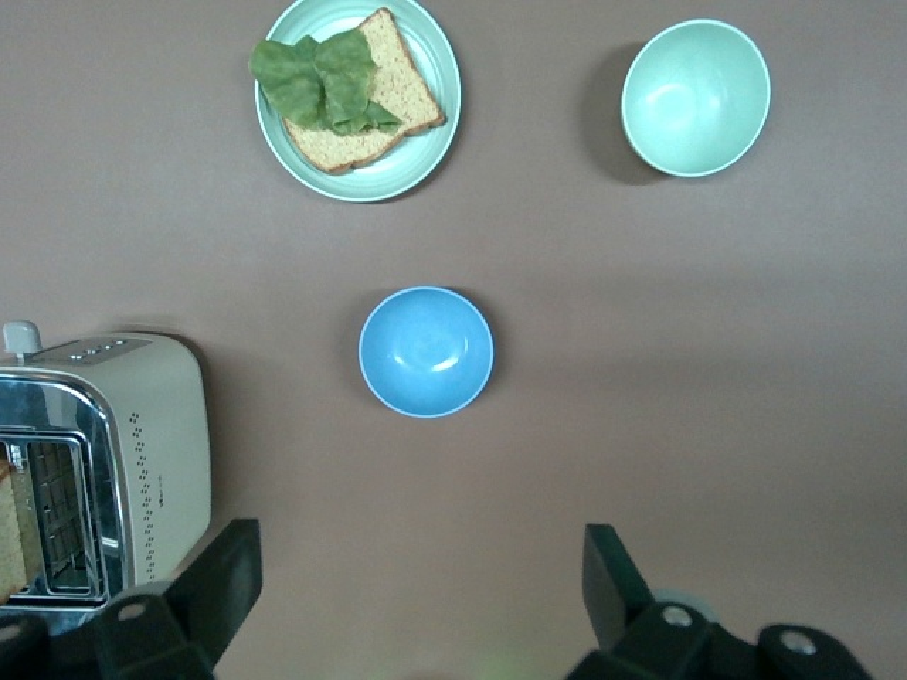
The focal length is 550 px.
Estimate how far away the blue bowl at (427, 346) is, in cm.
55.8
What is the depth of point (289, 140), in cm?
54.7
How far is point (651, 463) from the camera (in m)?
0.63
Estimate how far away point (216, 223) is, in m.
0.58
